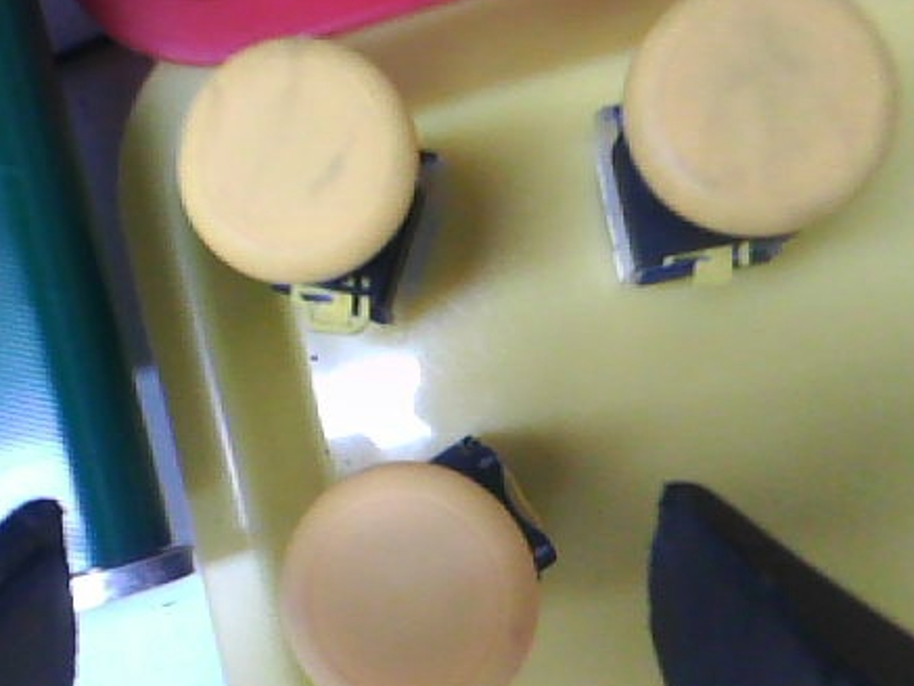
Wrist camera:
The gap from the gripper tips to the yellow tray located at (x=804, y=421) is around 13 centimeters.
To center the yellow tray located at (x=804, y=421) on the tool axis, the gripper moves 9 centimeters right and 3 centimeters down.
